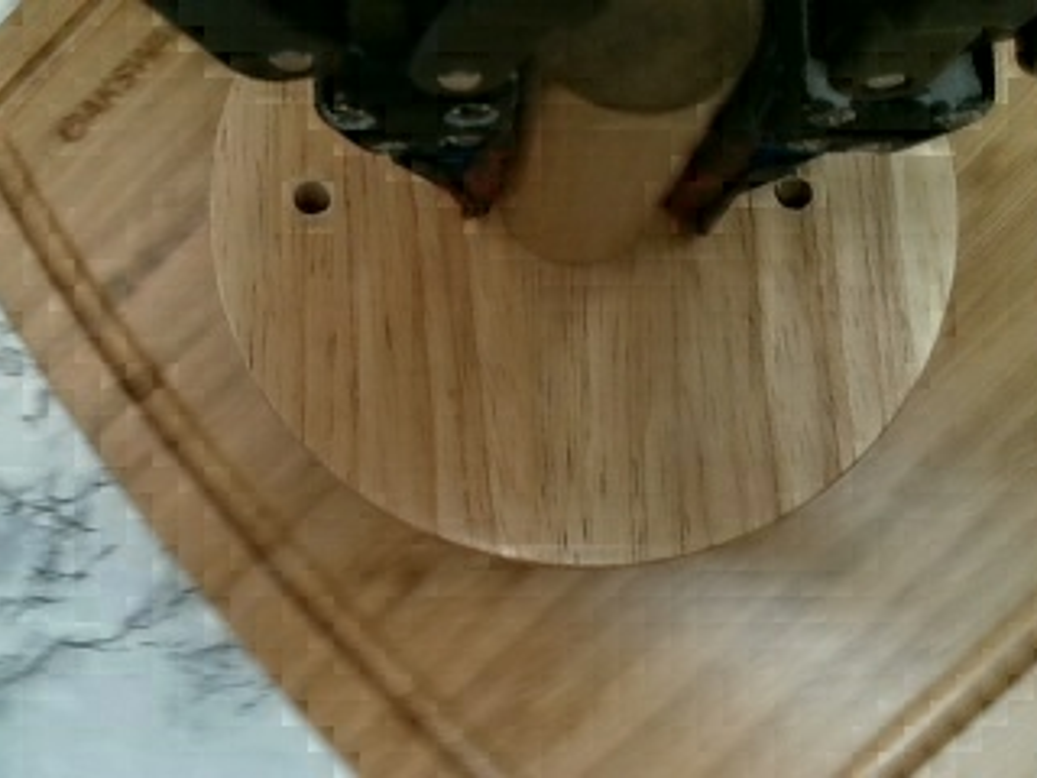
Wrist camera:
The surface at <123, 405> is 2cm above the counter.
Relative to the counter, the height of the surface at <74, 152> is 2cm.
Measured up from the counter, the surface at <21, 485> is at 0cm.
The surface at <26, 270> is 2cm above the counter.
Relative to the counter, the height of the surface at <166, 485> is 2cm.
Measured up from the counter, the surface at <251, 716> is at 0cm.
